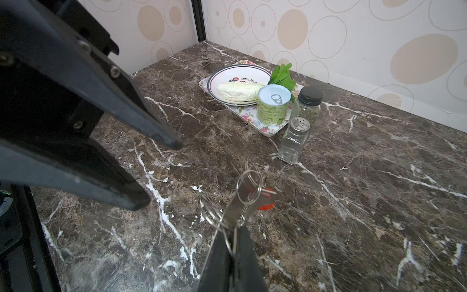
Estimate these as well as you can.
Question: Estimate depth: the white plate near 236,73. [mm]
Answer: 535

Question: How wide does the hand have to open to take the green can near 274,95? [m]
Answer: 0.067

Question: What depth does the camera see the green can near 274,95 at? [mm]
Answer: 373

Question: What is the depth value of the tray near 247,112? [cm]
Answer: 43.7

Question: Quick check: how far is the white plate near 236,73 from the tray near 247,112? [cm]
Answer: 17.0

